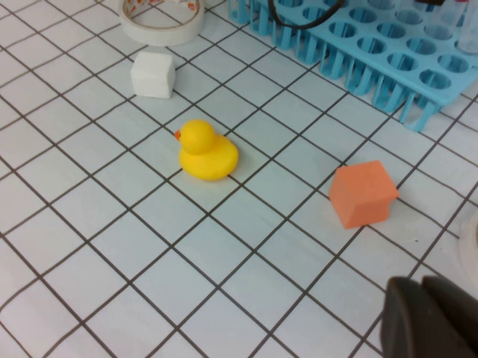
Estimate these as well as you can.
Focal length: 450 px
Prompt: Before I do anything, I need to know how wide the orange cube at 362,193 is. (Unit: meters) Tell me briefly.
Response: For the orange cube at 362,193, the width is 0.050 m.

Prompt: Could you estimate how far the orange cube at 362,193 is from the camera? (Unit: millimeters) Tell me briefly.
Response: The orange cube at 362,193 has a depth from the camera of 333 mm.

